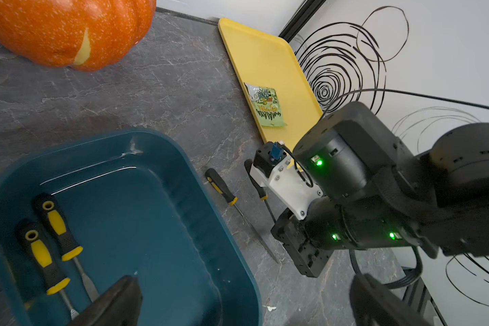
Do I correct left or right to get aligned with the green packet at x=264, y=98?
Easy: right.
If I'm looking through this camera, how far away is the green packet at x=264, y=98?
It's 506mm away.
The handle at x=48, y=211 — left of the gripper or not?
yes
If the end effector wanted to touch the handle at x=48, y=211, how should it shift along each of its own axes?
You'd move 182mm left, 51mm down and 105mm forward.
